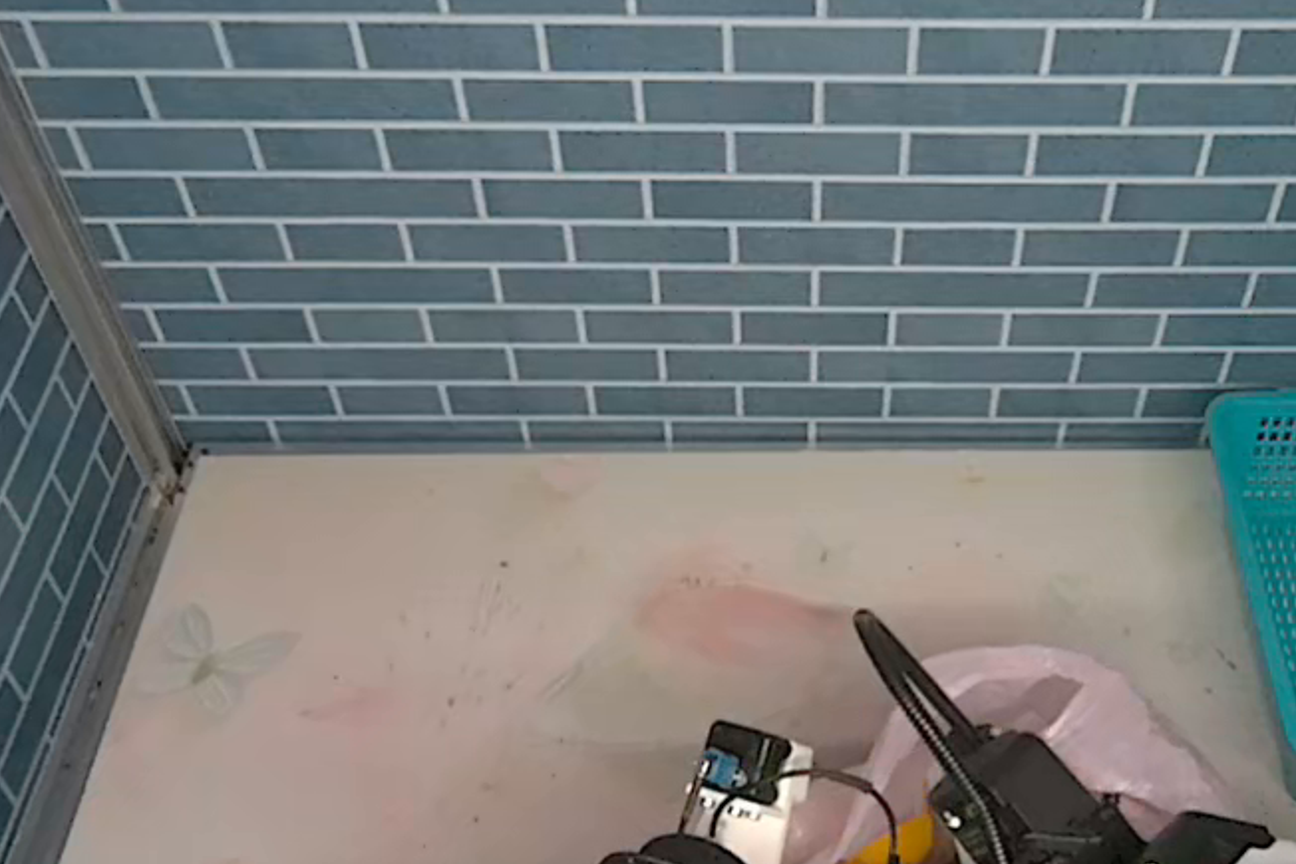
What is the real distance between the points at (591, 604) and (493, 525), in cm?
12.9
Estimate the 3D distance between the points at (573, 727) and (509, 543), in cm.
18.6
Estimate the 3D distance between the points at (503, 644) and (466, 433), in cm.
24.8
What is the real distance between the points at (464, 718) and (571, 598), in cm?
13.3
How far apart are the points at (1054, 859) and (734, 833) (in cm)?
15.3
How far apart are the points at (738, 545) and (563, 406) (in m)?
0.211
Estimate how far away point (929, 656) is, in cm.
78.8
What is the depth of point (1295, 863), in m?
0.609
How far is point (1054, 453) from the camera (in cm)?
129.7
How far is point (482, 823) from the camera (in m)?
1.019
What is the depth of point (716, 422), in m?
1.270
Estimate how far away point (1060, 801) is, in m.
0.696
